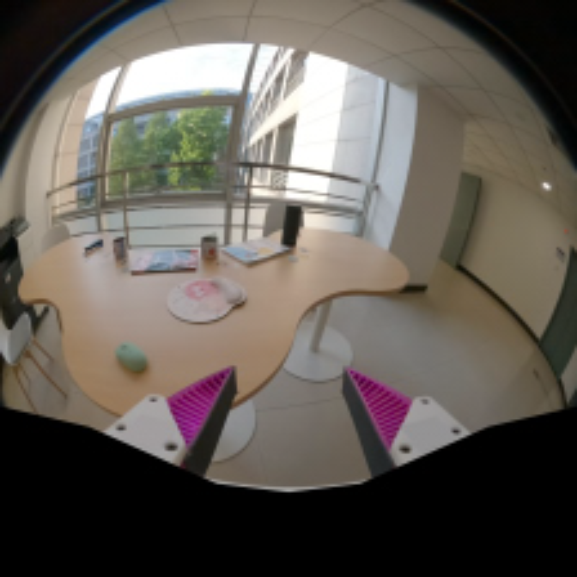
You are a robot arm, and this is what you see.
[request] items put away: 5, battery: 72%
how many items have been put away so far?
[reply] 5 items have been put away so far.
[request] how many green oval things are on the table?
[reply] there's one green oval thing on the table.
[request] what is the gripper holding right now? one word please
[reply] nothing
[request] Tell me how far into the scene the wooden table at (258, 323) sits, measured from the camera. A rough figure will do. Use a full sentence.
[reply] The z-distance from the camera to the wooden table at (258, 323) is 0.6 meters.
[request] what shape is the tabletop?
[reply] wavy with rounded lobes
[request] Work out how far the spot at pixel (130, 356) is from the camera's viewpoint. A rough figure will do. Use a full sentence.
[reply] Along the camera's viewing axis, the spot at pixel (130, 356) is 0.4 meters out.
